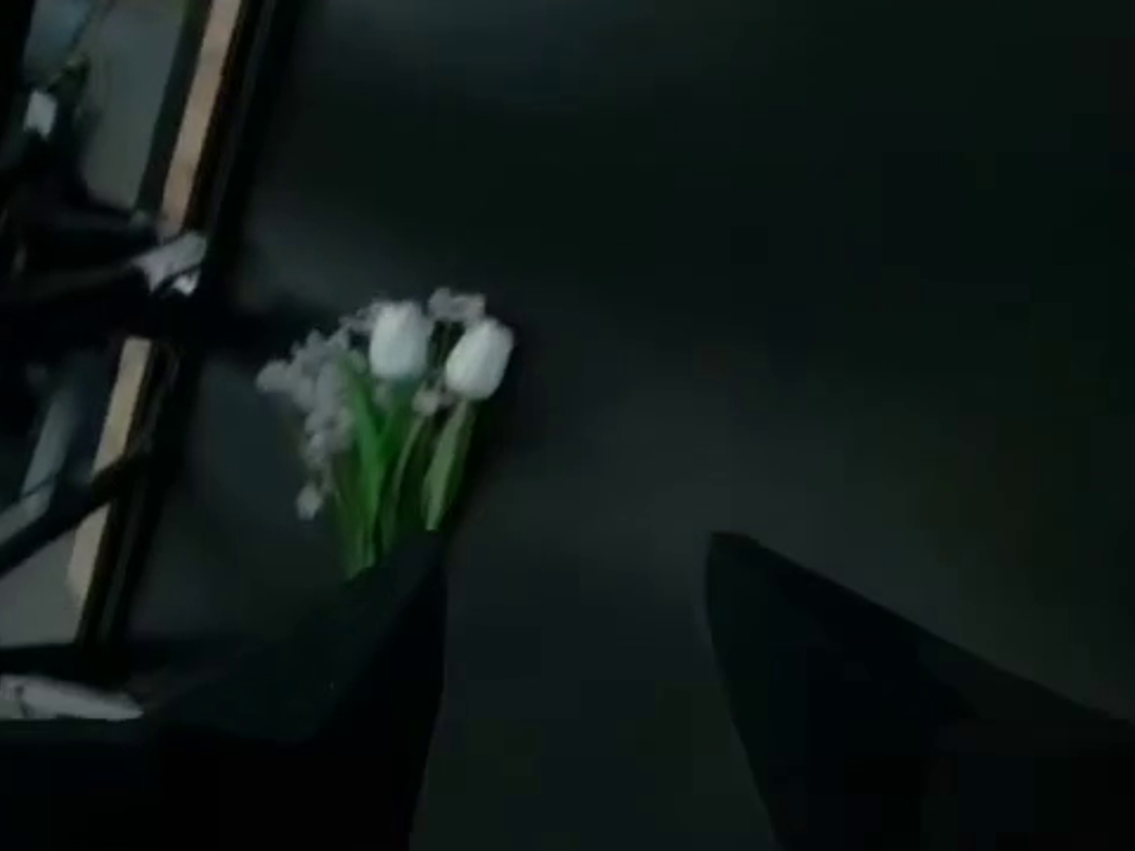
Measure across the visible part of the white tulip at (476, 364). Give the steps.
Physical span ≈ 4.9 cm
Endpoints: (461, 396), (498, 322)
Span in pixels = √((498 − 461)² + (396 − 322)²) = 83 px
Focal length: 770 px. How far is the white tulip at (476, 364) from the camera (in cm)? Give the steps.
Depth = focal length × physical span / span in pixels = 770 × 4.9 / 83 = 45.5 cm
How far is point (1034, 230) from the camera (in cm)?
29.5
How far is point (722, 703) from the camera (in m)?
0.355
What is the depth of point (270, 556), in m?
0.628
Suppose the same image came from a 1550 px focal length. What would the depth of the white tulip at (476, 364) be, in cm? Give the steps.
Depth = focal length × physical span / span in pixels = 1550 × 4.9 / 83 = 91.5 cm
